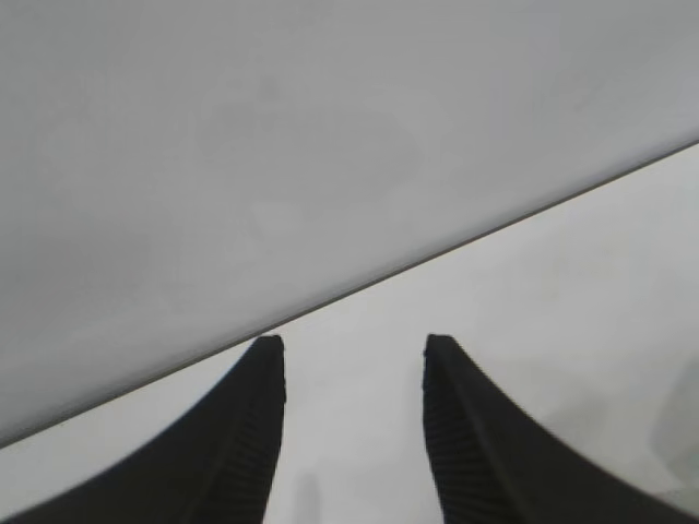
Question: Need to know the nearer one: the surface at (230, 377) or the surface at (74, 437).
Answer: the surface at (230, 377)

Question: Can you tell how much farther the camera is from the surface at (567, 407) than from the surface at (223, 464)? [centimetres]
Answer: approx. 27.8 cm

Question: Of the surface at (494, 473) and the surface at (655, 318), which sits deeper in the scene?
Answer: the surface at (655, 318)

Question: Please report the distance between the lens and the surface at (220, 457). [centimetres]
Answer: approx. 7.5 cm

